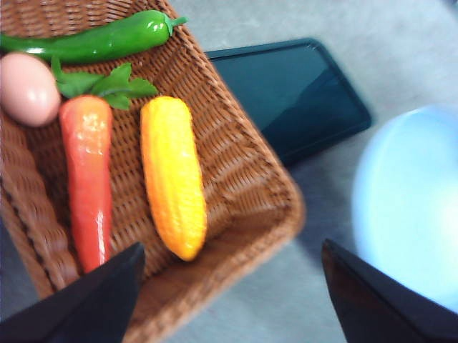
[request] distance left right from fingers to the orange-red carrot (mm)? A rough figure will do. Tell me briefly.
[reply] 108 millimeters left, roughly.
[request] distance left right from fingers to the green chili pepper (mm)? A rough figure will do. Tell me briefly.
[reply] 122 millimeters left, roughly.
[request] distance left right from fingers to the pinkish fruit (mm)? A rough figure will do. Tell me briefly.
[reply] 156 millimeters left, roughly.
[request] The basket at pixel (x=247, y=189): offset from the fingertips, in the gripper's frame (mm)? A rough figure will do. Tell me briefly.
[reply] Move 11 millimeters right, 49 millimeters down and 170 millimeters forward.
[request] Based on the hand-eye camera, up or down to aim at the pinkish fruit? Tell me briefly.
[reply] Shift up, then it points at the pinkish fruit.
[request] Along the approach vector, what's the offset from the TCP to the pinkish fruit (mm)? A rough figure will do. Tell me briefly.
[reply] The pinkish fruit: 147 millimeters.
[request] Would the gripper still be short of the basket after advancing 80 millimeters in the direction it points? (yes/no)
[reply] yes
